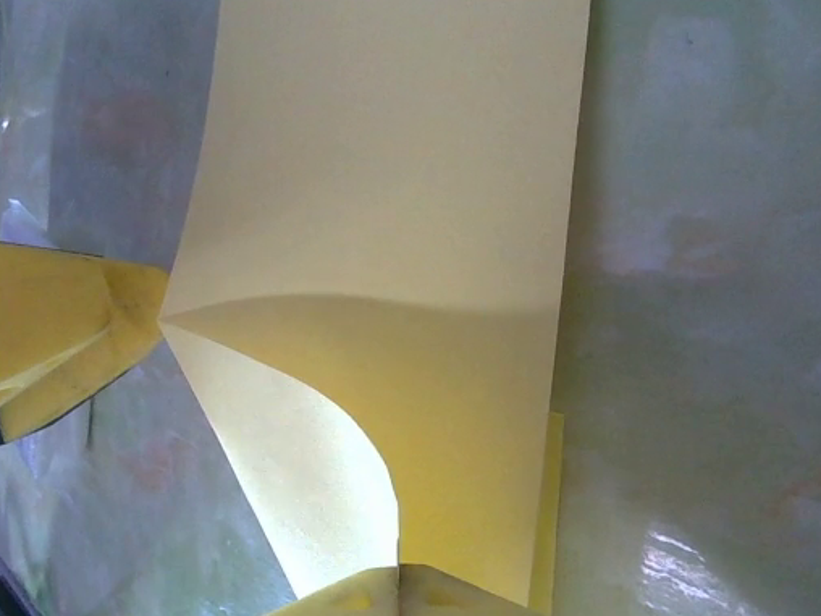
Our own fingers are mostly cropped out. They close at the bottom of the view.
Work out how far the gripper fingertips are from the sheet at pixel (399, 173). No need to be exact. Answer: 0.08 metres
